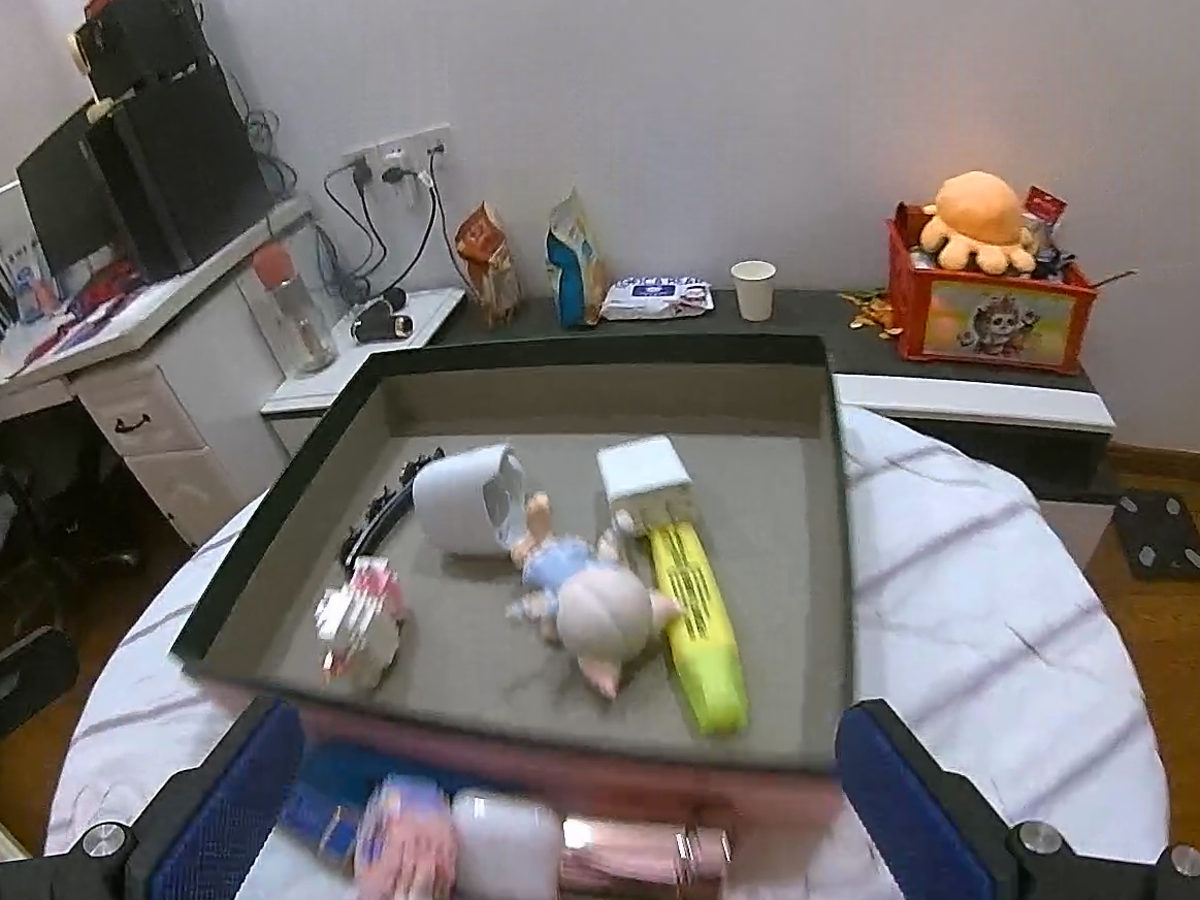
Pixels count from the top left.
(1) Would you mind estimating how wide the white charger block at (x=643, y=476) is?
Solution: 1.5 in
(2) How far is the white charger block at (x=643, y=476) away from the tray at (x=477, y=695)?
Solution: 4.9 in
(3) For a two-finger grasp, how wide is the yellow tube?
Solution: 1.0 in
